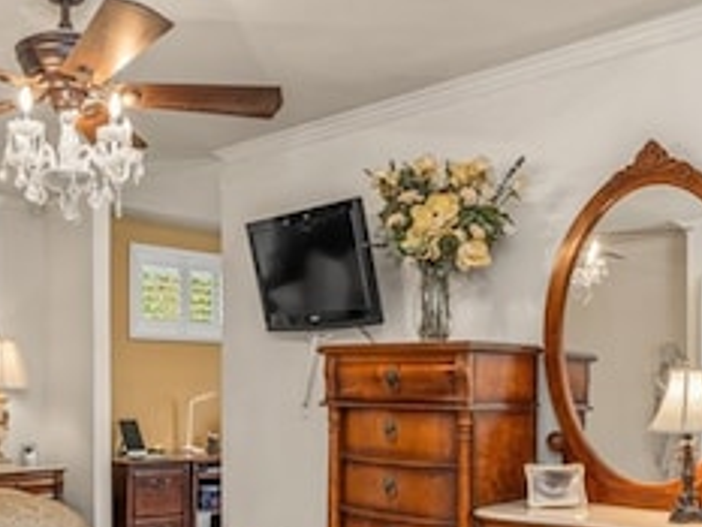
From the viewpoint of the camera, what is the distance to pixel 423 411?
11.0 ft

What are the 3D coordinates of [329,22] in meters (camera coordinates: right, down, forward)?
(-0.09, -0.80, 3.34)

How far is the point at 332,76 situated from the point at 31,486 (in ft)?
9.91

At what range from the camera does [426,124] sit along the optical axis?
4.16 metres

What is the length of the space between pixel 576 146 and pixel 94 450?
3.40 metres

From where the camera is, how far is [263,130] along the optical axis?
183 inches

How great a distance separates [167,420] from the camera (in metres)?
6.60

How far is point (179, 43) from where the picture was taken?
3.43m

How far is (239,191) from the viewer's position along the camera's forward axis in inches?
193

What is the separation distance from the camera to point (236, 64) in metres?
3.67

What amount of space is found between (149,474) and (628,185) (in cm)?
359

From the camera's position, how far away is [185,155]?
5.04m

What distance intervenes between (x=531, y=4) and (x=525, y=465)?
5.22 feet

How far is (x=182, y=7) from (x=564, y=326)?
5.78 feet

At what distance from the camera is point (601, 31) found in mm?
3539

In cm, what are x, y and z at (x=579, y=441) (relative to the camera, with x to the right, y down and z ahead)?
(82, 66, 346)

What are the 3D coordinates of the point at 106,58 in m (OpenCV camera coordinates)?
(-0.65, -0.53, 2.50)

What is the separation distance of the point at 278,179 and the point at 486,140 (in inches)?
46.7
